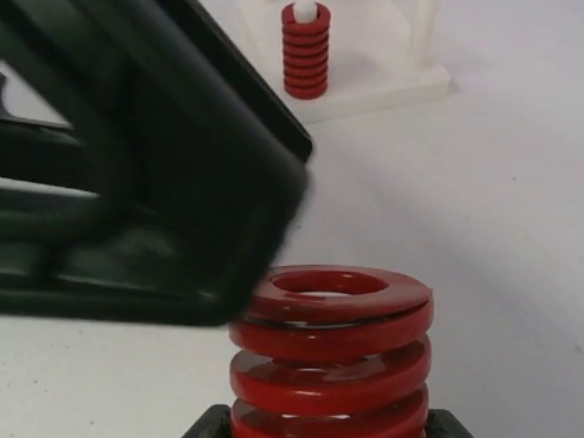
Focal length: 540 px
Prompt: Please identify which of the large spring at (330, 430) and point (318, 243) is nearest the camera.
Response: The large spring at (330, 430).

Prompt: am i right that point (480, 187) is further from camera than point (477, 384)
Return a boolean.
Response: True

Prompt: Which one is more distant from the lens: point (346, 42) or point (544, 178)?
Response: Point (346, 42).

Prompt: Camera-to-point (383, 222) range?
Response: About 310 millimeters.

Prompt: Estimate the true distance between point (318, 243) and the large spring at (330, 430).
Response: About 231 millimeters.

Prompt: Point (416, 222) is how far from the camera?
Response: About 309 millimeters.

